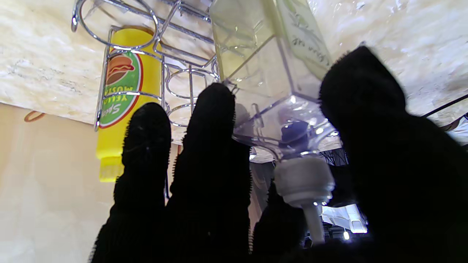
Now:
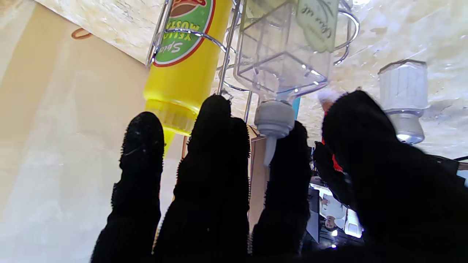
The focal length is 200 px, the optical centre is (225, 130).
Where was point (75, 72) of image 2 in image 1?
[33, 152]
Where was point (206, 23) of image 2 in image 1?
[138, 83]
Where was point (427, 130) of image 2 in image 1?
hidden
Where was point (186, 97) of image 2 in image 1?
hidden
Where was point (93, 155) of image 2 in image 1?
[66, 230]
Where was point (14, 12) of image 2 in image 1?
out of view
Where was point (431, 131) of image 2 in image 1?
hidden
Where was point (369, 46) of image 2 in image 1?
hidden
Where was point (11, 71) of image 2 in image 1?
out of view
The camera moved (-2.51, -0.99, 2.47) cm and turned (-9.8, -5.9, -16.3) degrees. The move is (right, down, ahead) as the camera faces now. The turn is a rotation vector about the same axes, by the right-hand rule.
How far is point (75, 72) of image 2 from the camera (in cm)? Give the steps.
In image 1: (33, 152)
Lens distortion: small
With the camera's turn undone = (33, 152) rotated by (9.8, 5.9, 16.3) degrees = (72, 69)
Parallax in x = 72 - 75 = -3 px, too small to triangulate
Depth ≈ 27.9 cm
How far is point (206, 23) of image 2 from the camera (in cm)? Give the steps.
In image 1: (138, 83)
Lens distortion: small
With the camera's turn undone = (138, 83) rotated by (9.8, 5.9, 16.3) degrees = (178, 27)
Parallax in x = 178 - 206 = -28 px
Pixels from centre = 178 - 225 = -47 px
Depth = (focal length × move right - pixels from centre × move ahead) / parallax = (200 × (-2.51) - (-47) × 2.47) / (-28) = (-502 - (-116.09)) / (-28) = -385.91 / (-28) = 13.8 cm
